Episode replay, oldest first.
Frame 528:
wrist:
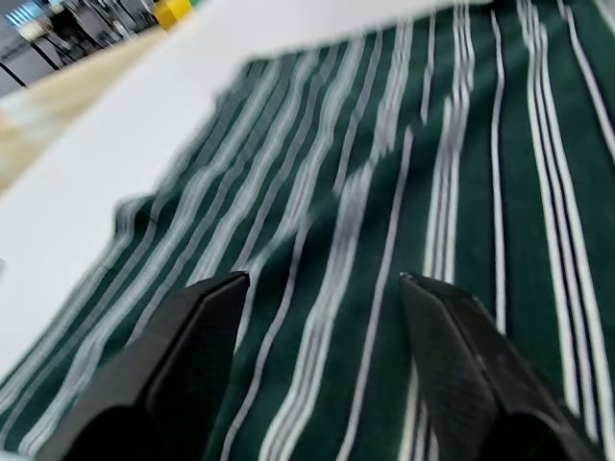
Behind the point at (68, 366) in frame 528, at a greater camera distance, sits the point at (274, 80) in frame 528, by 11.6 centimetres.
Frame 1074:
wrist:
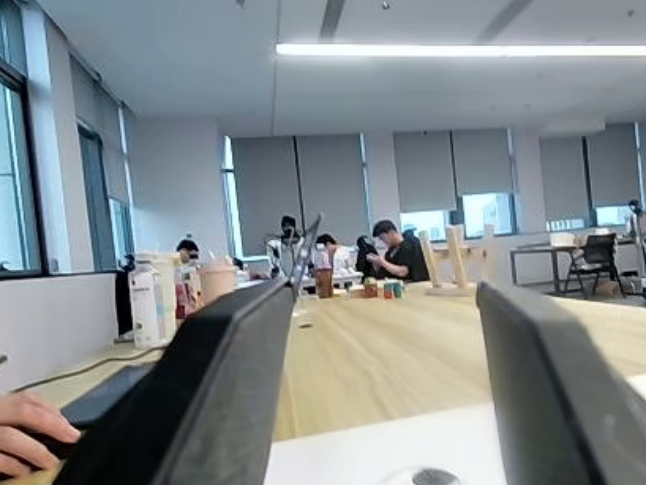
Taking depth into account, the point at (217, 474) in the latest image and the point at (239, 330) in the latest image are 1.9 centimetres apart.
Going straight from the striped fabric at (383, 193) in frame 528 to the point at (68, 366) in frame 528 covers 17.9 centimetres.
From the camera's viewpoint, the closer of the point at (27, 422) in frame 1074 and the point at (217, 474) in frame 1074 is the point at (217, 474) in frame 1074.
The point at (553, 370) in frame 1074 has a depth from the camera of 6.1 centimetres.
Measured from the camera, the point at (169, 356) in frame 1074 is 7.0 centimetres away.
